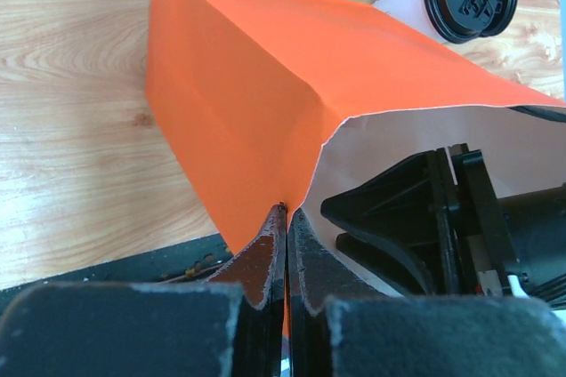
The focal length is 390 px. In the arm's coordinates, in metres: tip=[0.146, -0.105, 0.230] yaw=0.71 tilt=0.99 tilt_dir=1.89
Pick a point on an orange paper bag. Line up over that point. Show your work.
Orange paper bag: pixel (303, 92)
Going straight down, the gripper lands at: (250, 203)
Error right in the image: about -0.005 m (measured in the arm's xy plane; from this camera angle, the point appears right of the landing spot)
Error up in the image: about 0.044 m
Image right, in the arm's axes = (cos(yaw), sin(yaw)) = (cos(0.71), sin(0.71)) = (0.758, 0.652)
Image up, in the arm's axes = (-sin(yaw), cos(yaw)) = (-0.652, 0.758)
Move = error right * image right + error up * image up = -0.005 * (0.758, 0.652) + 0.044 * (-0.652, 0.758) = (-0.032, 0.030) m
Goal = tip + move = (0.146, -0.105) + (-0.032, 0.030) = (0.114, -0.075) m
Length of the move = sqrt((-0.032)^2 + 0.030^2) = 0.044 m
Lined up before moving (within 0.02 m)? 0.044 >= 0.02, so no
